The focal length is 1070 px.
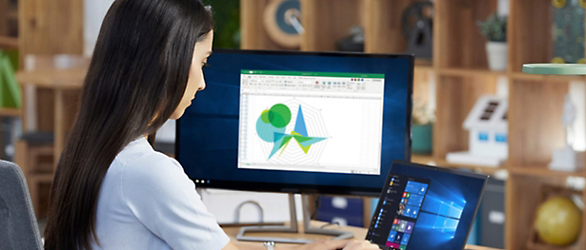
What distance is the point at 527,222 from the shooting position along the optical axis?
472 centimetres

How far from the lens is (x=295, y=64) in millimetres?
2521

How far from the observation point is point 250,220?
279cm

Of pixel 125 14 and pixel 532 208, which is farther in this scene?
pixel 532 208

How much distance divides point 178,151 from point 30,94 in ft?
13.7

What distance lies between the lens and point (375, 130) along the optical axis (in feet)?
8.15

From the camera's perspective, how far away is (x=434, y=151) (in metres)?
4.91

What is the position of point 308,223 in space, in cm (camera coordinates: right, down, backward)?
(4, 25, -265)

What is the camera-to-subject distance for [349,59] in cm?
249

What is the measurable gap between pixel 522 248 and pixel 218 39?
2207mm

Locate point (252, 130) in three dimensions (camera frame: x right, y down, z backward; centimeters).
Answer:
(-10, 1, -257)

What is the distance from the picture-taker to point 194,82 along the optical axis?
6.17ft

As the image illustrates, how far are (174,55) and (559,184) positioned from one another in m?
3.31

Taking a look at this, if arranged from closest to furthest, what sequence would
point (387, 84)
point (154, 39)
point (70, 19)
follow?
point (154, 39) < point (387, 84) < point (70, 19)

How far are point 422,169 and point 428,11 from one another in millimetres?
3010

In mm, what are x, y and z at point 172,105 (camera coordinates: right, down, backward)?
(-204, -32, -1837)

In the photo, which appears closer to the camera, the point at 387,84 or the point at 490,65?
the point at 387,84

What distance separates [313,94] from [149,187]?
0.80 meters

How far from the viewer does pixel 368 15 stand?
16.3ft

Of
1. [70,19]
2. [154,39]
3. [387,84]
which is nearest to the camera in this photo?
[154,39]

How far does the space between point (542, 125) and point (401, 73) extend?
2.40 meters

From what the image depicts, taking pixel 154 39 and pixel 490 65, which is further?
pixel 490 65

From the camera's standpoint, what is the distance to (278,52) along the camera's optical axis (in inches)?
99.1
